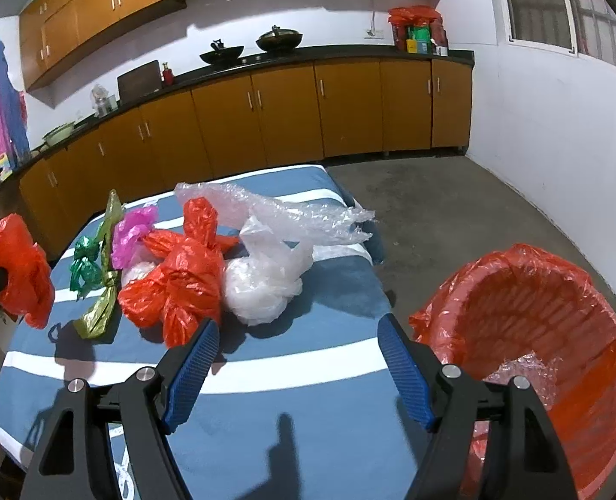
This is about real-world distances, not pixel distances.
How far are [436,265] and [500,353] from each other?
0.700 metres

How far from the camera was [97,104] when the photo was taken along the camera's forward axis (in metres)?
1.396

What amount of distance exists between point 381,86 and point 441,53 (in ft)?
2.273

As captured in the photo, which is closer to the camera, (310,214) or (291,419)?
(291,419)

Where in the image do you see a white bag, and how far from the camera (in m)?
(261, 289), 0.200 m

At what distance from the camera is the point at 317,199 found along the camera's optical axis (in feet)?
1.243

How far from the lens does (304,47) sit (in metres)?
1.615

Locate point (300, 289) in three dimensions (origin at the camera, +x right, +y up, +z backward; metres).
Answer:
(-0.006, -0.034, -0.223)

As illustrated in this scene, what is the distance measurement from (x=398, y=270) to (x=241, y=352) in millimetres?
861

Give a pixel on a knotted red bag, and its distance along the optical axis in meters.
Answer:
[179,285], 0.185 meters

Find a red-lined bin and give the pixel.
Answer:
(557,336)

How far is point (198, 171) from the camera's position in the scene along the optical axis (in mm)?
1626

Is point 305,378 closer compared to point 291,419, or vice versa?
point 291,419

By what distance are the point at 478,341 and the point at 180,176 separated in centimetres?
185.1

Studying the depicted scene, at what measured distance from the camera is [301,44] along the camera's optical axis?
5.250 ft

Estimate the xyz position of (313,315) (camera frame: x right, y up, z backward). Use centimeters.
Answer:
(0.5, -5.6, -22.3)

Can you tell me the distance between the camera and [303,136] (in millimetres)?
1583

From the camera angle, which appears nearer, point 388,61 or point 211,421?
point 211,421

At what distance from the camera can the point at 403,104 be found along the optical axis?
58.32 inches

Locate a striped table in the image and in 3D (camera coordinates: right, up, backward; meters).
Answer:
(257,401), at (-0.036, -0.109, -0.165)

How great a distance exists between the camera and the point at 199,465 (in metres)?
0.125
